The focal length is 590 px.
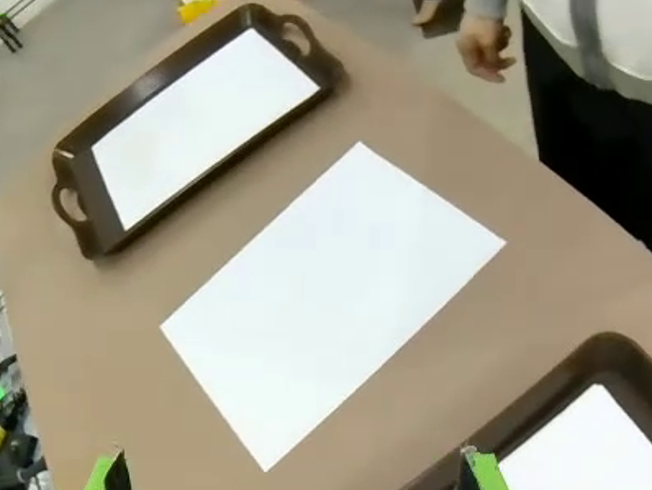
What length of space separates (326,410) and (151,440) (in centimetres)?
18.3

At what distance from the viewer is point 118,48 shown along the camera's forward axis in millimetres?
2973

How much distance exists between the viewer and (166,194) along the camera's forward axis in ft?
2.327

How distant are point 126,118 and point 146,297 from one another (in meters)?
0.332

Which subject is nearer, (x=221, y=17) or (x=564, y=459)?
(x=564, y=459)

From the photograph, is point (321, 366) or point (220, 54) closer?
point (321, 366)

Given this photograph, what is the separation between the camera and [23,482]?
691 millimetres

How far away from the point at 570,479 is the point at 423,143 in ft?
1.215

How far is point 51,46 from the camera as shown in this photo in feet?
11.096

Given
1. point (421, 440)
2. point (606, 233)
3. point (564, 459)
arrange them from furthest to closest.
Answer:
point (606, 233)
point (421, 440)
point (564, 459)

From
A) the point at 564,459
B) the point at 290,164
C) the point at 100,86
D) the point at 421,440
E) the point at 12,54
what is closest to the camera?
the point at 564,459

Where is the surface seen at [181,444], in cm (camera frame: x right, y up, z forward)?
(-13.6, -18.8, 52.3)

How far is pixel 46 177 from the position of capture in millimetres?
853

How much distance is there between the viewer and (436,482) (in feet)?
1.342

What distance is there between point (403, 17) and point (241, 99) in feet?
5.530

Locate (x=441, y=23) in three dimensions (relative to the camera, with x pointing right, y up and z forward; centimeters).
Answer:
(44.4, 84.7, 212.2)

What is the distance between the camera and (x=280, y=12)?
2.803ft

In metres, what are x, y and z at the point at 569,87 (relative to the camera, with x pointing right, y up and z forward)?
(0.288, 0.189, 0.643)

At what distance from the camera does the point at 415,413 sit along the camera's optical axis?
0.467 m

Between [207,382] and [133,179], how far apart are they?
0.330 metres

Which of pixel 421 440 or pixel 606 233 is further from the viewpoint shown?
pixel 606 233

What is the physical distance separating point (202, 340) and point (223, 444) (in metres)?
0.116

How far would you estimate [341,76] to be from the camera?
2.270ft
